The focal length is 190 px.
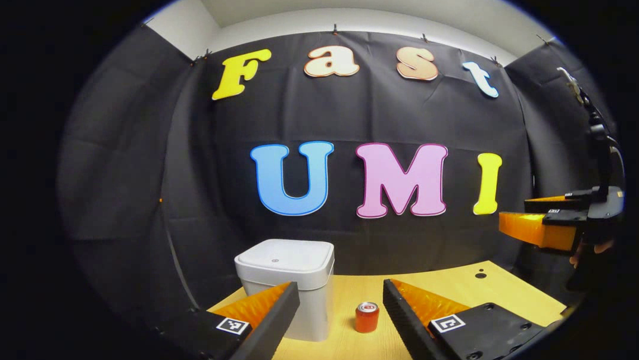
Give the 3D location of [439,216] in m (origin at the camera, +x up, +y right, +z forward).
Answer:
(-0.162, 0.477, 0.643)

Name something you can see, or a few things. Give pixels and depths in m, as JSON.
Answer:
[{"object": "white square desktop garbage bin", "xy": [314, 298], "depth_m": 0.333}, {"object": "small red pop can", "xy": [367, 317], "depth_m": 0.367}]

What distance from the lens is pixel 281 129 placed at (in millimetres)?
727

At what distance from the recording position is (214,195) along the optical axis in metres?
0.801

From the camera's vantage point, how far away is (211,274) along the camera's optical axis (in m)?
0.755

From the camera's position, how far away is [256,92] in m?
0.728

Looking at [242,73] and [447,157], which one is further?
[242,73]

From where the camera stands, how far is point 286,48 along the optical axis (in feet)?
2.344

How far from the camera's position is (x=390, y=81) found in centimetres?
65.1

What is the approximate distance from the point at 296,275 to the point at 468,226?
75.0 centimetres

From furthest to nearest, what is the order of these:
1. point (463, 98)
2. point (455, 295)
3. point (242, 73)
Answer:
1. point (242, 73)
2. point (463, 98)
3. point (455, 295)

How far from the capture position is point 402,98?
2.117 ft

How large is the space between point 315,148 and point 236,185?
39.2cm

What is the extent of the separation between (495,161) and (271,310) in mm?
942

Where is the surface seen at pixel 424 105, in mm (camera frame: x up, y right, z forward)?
(350, 411, 630)

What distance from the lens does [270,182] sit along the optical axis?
74.3 cm

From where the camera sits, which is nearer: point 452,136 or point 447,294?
point 447,294

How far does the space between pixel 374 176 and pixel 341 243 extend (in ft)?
1.118
